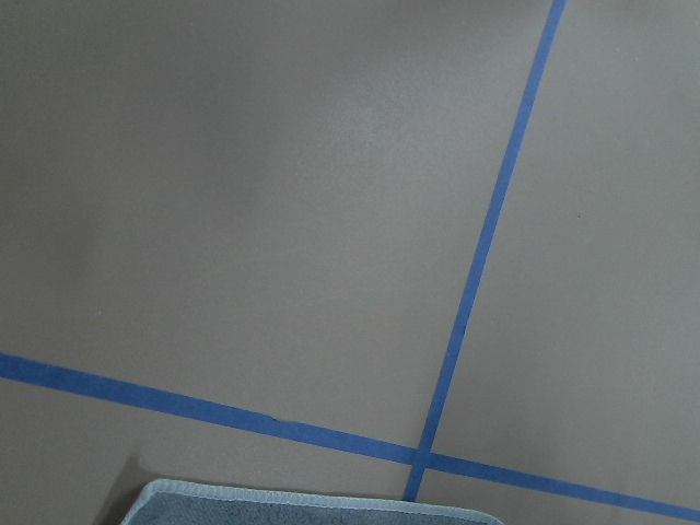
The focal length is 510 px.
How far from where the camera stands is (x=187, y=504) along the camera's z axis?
0.828 ft

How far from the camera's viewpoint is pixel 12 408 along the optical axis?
21.9cm

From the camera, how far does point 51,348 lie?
0.224 metres

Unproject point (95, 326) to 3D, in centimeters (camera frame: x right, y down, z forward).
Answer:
(-11.6, 2.8, 23.2)

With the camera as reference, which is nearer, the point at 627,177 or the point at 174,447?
the point at 174,447

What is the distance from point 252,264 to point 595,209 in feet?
0.835

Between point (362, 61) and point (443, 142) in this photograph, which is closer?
point (362, 61)

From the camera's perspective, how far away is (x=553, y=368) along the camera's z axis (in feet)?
1.173

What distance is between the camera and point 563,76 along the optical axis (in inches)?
13.61

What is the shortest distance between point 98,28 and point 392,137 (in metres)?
0.155

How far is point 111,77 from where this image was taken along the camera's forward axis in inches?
8.99

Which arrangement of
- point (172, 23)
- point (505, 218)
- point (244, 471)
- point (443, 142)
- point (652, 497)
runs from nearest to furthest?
1. point (172, 23)
2. point (244, 471)
3. point (443, 142)
4. point (505, 218)
5. point (652, 497)

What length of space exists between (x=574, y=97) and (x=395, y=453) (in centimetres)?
26.7

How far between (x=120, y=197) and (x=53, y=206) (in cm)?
2.8

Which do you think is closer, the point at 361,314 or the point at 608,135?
the point at 361,314

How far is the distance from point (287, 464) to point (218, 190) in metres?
0.150

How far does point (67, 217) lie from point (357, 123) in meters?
0.153

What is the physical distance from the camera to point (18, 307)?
218 millimetres

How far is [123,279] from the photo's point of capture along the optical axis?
0.235 meters

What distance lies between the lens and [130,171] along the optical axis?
0.234 metres

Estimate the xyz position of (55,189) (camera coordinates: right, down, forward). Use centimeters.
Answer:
(-12.9, -3.3, 22.2)

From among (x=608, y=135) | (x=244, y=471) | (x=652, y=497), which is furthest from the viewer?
(x=652, y=497)

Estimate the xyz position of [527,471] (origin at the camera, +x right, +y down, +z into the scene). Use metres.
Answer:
(0.123, 0.144, 0.352)
